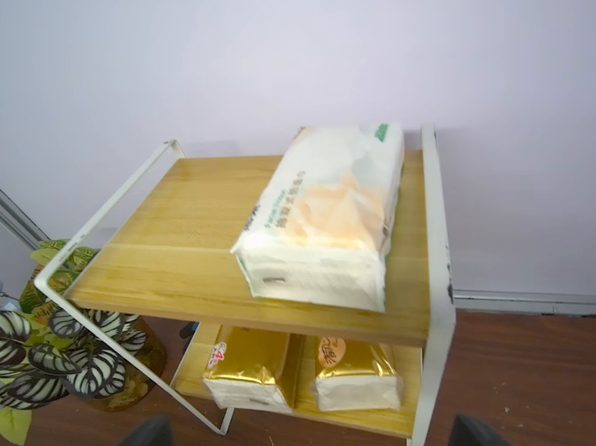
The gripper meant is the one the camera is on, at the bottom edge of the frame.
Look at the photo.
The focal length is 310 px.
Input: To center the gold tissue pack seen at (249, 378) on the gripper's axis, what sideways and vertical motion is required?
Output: 48 millimeters left and 129 millimeters down
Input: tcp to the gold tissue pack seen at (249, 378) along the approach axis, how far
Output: 145 millimeters
